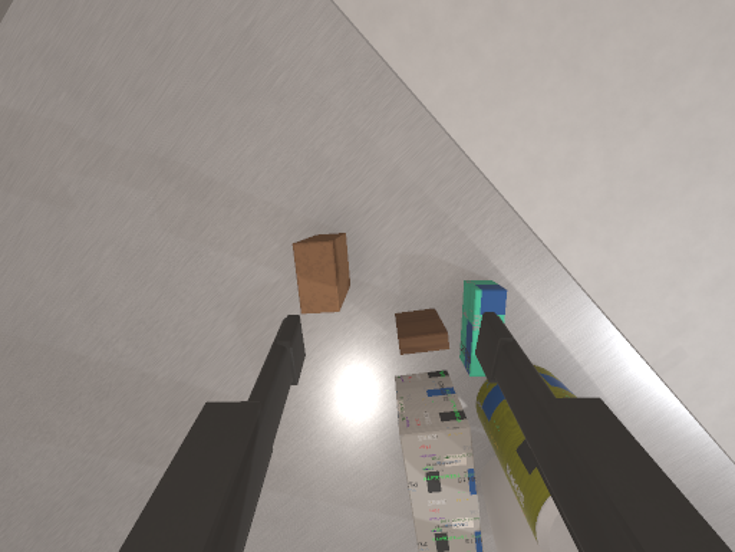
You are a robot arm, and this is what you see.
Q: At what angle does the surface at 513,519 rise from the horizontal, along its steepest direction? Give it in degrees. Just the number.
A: 86
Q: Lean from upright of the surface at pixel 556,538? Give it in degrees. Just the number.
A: 89
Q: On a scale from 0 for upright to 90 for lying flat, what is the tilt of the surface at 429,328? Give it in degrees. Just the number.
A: 2
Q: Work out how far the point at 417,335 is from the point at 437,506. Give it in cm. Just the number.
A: 11.8
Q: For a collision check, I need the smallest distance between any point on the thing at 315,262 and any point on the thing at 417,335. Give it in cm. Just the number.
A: 4.3
